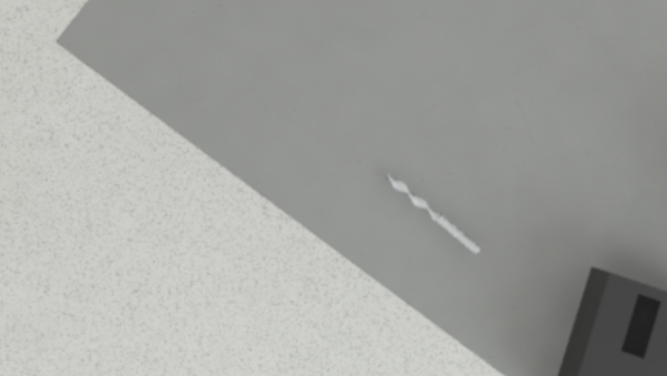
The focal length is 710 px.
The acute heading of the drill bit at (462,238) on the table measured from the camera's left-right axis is 40 deg.
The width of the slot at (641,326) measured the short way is 16 millimeters.
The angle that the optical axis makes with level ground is 85 deg.
